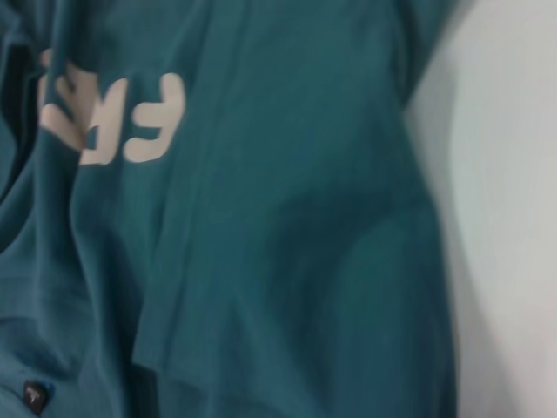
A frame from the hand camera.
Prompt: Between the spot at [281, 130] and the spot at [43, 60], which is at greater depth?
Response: spot at [43, 60]

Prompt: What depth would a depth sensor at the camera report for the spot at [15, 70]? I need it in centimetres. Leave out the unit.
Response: 30.9

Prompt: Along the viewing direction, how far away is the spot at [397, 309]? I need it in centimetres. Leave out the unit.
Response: 19.8

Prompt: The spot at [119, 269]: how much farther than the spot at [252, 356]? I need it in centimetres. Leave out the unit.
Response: 5.1

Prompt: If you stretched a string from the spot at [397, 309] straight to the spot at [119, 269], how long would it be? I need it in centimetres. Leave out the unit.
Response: 14.6

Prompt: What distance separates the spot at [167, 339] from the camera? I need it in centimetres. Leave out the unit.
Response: 24.6

